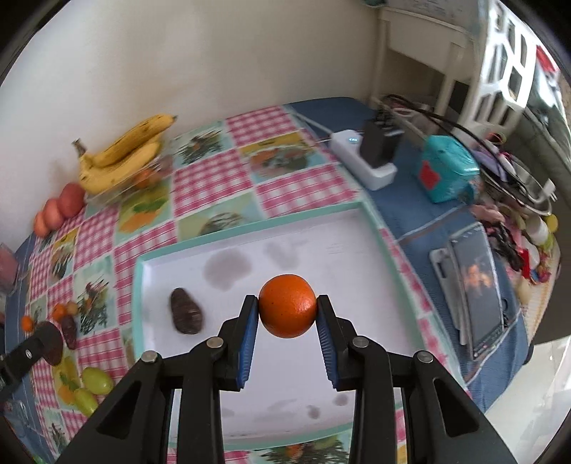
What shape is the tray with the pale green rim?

It is a rectangle with rounded corners.

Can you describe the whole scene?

A white tray sits on a table covered with a checked, fruit-patterned cloth, and dark gripper fingers reach in from the bottom of the view. Various fruits lie on the left, including yellow bananas near the top. Cables, small devices and other clutter are on the right.

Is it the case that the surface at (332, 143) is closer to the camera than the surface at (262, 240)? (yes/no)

no

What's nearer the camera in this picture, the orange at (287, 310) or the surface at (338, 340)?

the surface at (338, 340)

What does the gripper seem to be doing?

It seems to be holding an orange fruit over a white tray.

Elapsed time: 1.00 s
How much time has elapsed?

The elapsed time is 1.00 s.

